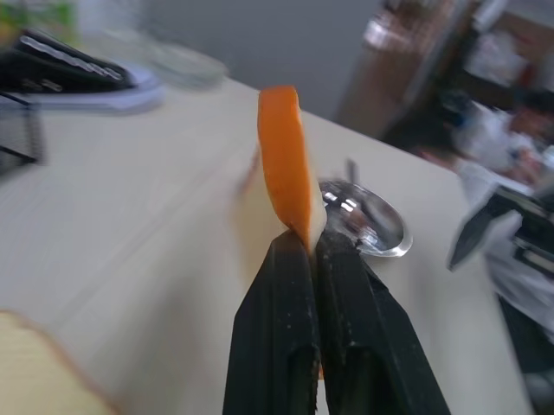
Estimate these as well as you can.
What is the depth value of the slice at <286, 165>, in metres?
0.093 metres

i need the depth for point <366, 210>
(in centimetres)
44.7 centimetres

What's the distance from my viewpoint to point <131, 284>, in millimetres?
287 millimetres

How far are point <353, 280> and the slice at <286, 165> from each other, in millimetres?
38 millimetres

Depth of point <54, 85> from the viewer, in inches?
16.9 inches

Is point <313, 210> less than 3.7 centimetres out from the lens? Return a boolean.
false

